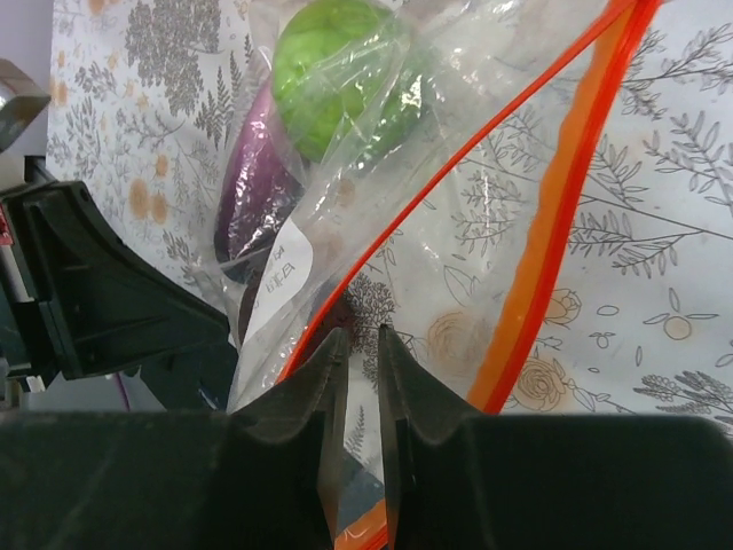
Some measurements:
Quick one: the point at 320,91 nearer the lens than the point at 230,187? Yes or no?
yes
How much distance lies between the point at 711,313 and the point at 230,363, point to point in m?
0.322 m
Compute the depth of the point at 711,313 in camera coordinates. Use m.
0.169 m
Tell me the distance from the viewpoint to the point at 176,301. Use m.
0.255 m
If I'm looking through this camera, how far away is the point at 230,363 in m?
0.371 m
does the point at 475,75 exceed 0.3 m in distance from the camera
Yes or no?
no
